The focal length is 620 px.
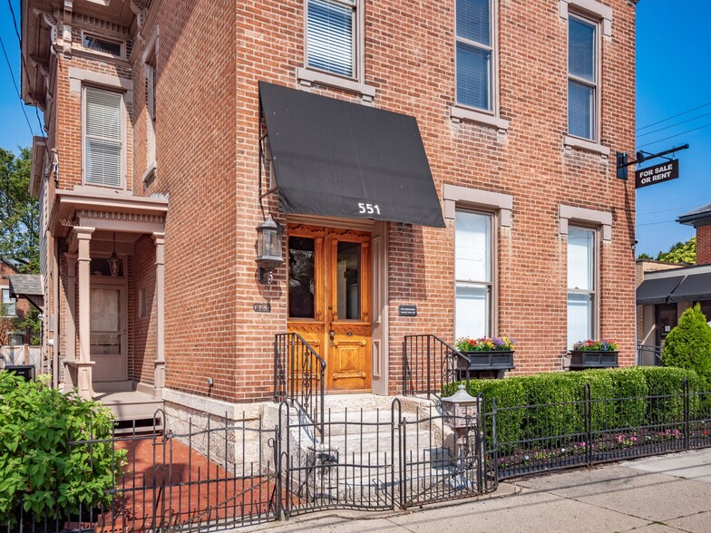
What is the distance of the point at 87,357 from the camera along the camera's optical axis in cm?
1066

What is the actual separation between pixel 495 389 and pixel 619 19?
29.0 ft

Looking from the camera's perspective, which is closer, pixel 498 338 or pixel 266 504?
pixel 266 504

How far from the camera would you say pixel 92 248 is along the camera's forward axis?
13.9m

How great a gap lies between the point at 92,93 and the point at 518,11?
9451 millimetres

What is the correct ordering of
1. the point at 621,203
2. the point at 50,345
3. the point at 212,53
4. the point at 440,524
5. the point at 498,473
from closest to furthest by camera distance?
the point at 440,524, the point at 498,473, the point at 212,53, the point at 621,203, the point at 50,345

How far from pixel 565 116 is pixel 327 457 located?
814cm

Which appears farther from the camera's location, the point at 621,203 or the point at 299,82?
the point at 621,203

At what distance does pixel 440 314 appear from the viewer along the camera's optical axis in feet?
32.2

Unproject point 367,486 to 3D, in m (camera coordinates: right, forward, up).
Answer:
(0.14, 6.88, -2.46)

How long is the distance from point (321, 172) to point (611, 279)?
22.6ft

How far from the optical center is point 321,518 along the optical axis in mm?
6184

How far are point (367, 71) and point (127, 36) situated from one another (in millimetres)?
7931

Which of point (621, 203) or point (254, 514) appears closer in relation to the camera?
point (254, 514)

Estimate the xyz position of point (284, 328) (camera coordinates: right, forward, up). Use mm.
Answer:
(-969, 8383, -846)

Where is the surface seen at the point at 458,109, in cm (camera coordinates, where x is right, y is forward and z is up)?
(171, 1023, 261)

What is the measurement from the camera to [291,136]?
817 cm

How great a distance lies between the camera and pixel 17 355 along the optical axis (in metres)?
25.8

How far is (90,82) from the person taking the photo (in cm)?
1389

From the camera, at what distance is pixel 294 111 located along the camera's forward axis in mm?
8383

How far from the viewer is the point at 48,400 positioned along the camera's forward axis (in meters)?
5.85

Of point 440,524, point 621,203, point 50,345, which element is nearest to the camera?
point 440,524

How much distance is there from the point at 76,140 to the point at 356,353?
856cm
